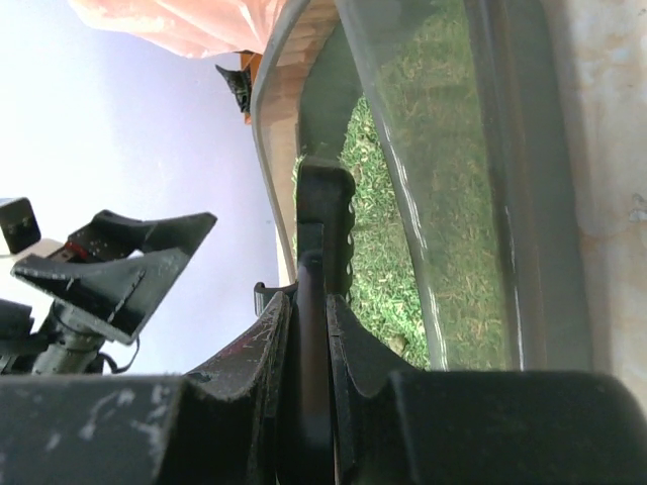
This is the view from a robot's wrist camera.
Between the spot at pixel (x=637, y=261) and the spot at pixel (x=22, y=118), the one closer to the camera is the spot at pixel (x=637, y=261).
Between the spot at pixel (x=81, y=292) and the spot at pixel (x=507, y=293), the one closer to the camera is the spot at pixel (x=507, y=293).
Between the spot at pixel (x=75, y=146) and the spot at pixel (x=455, y=337), the one closer to the camera is the spot at pixel (x=455, y=337).
Straight-line distance, the spot at pixel (x=507, y=293) to the spot at pixel (x=22, y=118): 81.3 cm.
In camera coordinates, the spot at pixel (x=289, y=240) has a depth of 36.2 cm.
Measured in 3D, the distance from the spot at pixel (x=75, y=146) to the spot at pixel (x=455, y=337) is 76.3 cm.
